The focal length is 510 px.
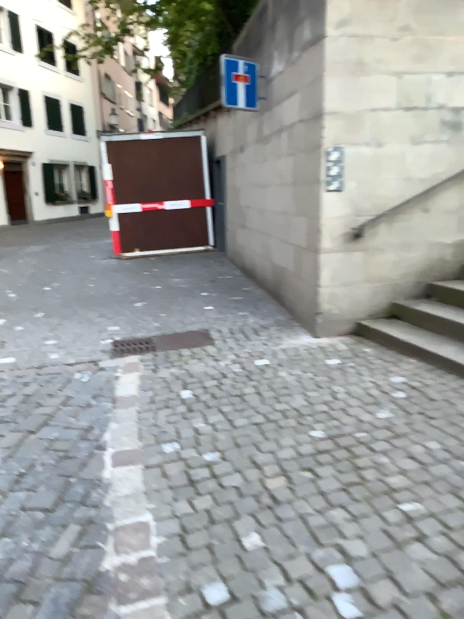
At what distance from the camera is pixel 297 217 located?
477cm

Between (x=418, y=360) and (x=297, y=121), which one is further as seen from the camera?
(x=297, y=121)

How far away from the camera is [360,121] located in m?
4.24

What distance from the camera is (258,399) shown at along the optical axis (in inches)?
132

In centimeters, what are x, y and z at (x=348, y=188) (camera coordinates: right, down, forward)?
(100, -97, 434)

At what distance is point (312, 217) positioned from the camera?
4.42 meters

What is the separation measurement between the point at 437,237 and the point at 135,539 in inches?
142

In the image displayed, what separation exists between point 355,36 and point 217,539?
390cm

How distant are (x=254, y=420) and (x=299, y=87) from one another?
125 inches

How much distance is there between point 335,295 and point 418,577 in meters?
2.96

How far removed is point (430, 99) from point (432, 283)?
156 cm

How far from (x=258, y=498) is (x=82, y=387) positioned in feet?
6.49

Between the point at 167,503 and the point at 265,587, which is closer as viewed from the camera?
the point at 265,587

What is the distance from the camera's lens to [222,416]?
3.14m

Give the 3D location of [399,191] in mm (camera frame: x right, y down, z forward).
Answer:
(1441, -959, 4379)

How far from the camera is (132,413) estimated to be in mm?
3266

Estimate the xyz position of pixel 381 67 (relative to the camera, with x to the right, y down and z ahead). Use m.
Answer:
(1.24, -1.93, 4.18)

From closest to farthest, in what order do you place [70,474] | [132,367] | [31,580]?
[31,580]
[70,474]
[132,367]

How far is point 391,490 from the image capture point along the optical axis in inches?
87.8

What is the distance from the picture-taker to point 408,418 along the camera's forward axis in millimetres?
2896

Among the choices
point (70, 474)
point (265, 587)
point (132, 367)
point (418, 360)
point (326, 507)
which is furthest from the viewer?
point (132, 367)

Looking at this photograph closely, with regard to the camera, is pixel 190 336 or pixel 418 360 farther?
pixel 190 336

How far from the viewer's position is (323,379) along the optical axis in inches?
141
